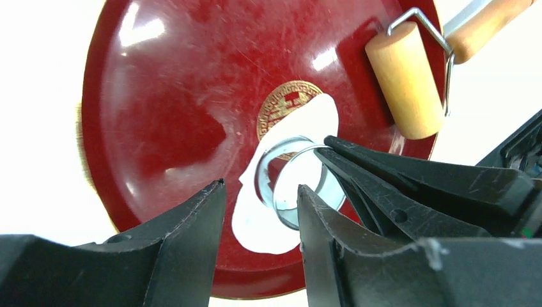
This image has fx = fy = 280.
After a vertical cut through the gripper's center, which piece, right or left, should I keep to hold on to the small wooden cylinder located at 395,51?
Right
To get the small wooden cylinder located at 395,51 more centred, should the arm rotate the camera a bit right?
Yes
